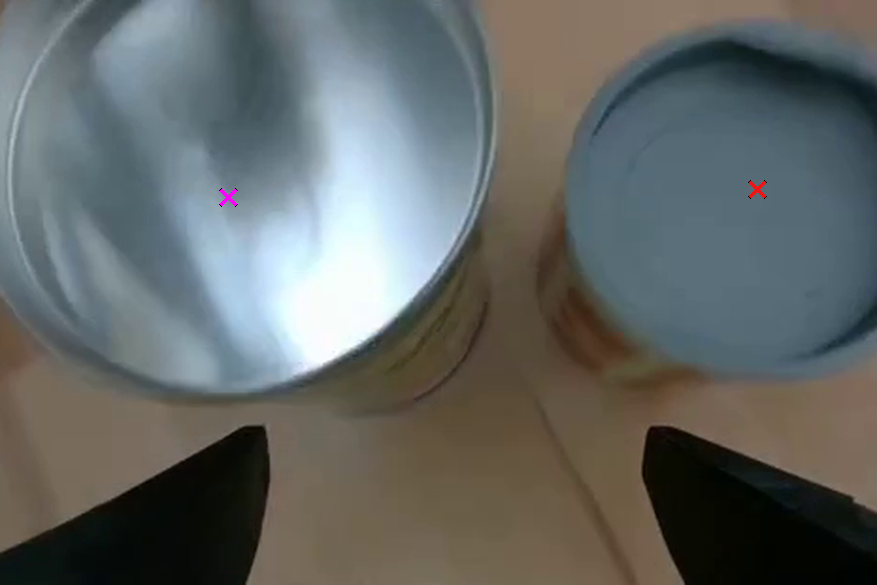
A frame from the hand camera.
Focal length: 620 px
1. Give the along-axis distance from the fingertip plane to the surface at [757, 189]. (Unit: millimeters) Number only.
18
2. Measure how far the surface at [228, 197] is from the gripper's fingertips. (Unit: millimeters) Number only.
60
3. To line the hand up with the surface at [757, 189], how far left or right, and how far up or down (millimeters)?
53 to the right, 43 up
